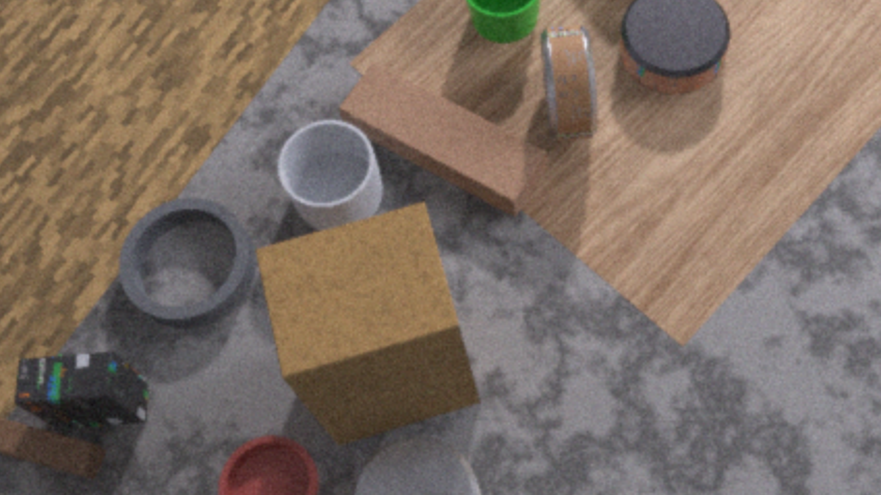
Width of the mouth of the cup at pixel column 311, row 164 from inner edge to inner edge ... 64 millimetres
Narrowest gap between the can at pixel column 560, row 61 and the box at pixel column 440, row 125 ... 11 millimetres
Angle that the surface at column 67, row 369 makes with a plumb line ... 90 deg
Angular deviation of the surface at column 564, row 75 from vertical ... 69 deg
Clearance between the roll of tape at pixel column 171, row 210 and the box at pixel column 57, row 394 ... 41 millimetres
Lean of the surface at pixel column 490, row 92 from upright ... 90 deg
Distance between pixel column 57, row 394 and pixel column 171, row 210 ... 165 millimetres
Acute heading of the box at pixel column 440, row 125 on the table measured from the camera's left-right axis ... 32 deg
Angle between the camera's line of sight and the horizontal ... 68 deg
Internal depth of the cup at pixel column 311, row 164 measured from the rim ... 46 millimetres
